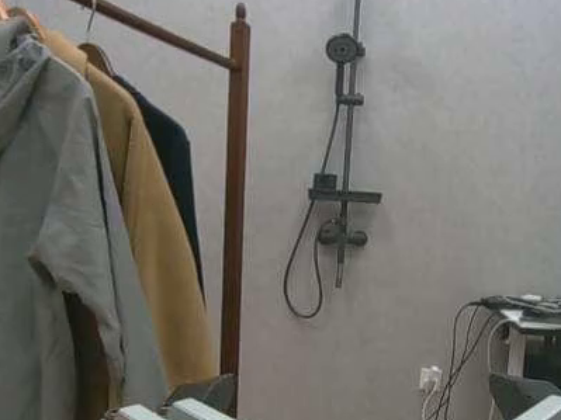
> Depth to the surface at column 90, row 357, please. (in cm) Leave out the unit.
71.0
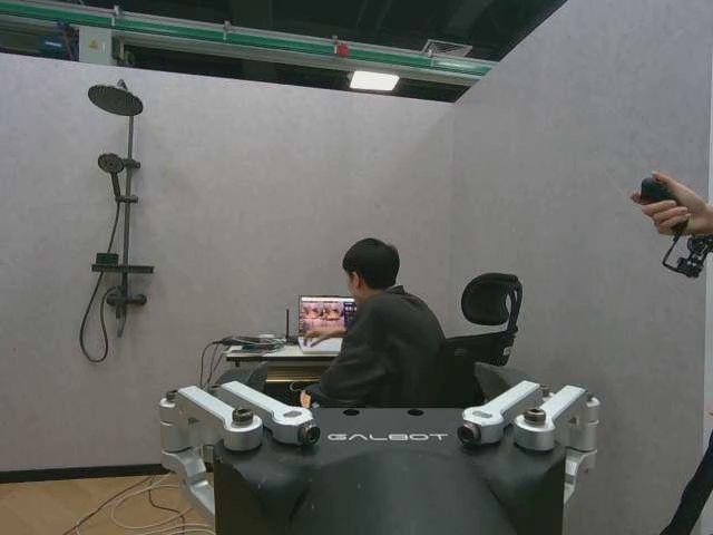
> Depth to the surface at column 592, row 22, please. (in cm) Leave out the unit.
149.7
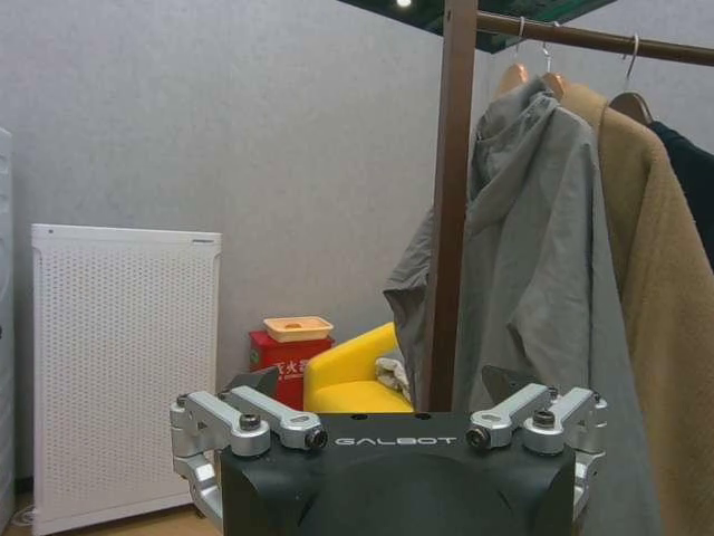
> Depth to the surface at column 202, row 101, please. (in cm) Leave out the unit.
187.0
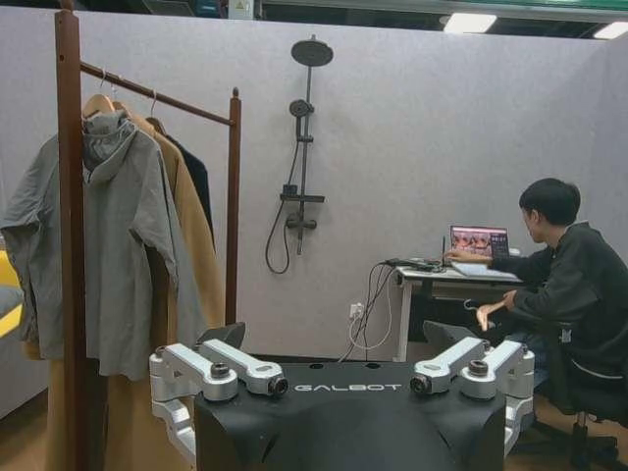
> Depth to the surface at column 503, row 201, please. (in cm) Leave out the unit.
243.0
